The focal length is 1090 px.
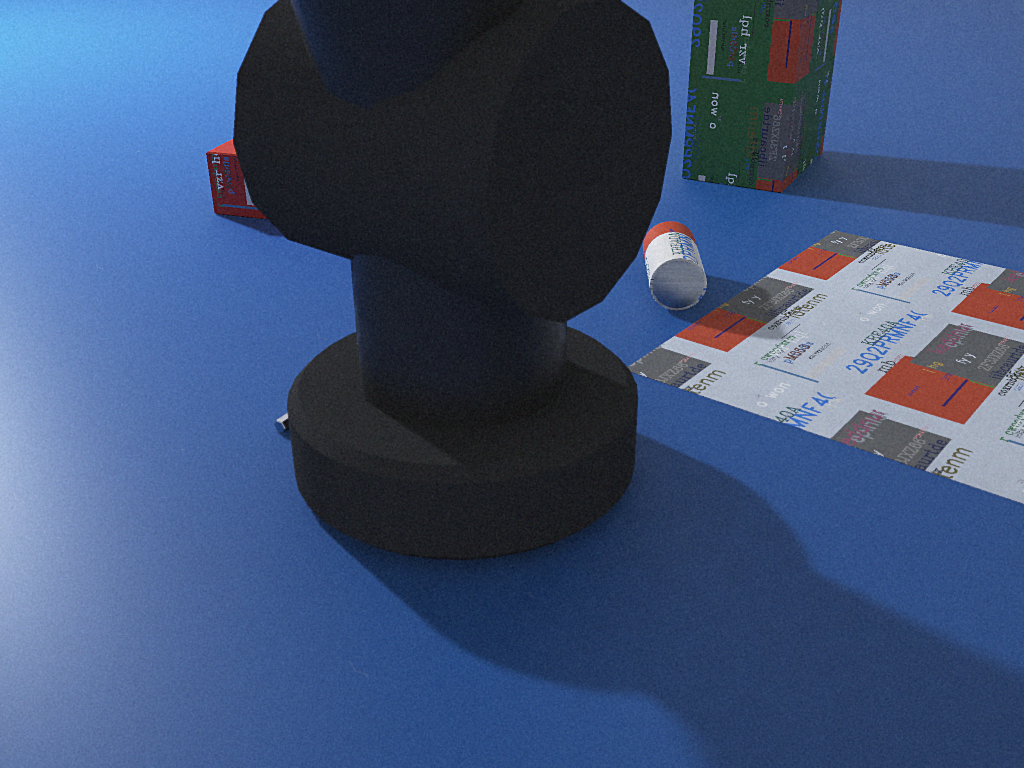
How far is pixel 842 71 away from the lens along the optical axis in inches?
37.33

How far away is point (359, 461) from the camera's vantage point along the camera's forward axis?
33.0 centimetres

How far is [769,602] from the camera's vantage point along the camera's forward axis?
32.1 centimetres

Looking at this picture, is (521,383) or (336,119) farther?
(521,383)

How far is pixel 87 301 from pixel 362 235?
25.9 cm

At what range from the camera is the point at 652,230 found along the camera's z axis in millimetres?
536

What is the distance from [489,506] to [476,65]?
0.420ft

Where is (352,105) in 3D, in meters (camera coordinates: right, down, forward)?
(-0.043, -0.076, 0.297)

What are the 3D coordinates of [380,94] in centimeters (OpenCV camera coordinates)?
(-3.5, -7.7, 28.9)

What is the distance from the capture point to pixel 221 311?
0.508 metres

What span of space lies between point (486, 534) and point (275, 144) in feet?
0.432

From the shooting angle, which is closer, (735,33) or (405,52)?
(405,52)

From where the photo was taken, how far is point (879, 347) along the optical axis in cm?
47.0

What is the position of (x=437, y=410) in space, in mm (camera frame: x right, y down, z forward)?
(-23, 8, 339)

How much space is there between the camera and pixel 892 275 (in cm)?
54.1

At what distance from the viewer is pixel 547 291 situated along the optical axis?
0.309m

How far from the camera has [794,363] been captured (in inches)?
17.99

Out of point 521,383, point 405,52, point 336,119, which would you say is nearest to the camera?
point 405,52

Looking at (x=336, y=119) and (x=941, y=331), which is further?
(x=941, y=331)

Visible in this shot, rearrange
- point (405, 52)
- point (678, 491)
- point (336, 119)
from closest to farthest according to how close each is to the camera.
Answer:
point (405, 52), point (336, 119), point (678, 491)

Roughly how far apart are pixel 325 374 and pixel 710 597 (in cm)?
15.0

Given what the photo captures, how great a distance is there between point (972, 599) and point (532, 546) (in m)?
0.131

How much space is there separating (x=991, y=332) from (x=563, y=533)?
0.823ft
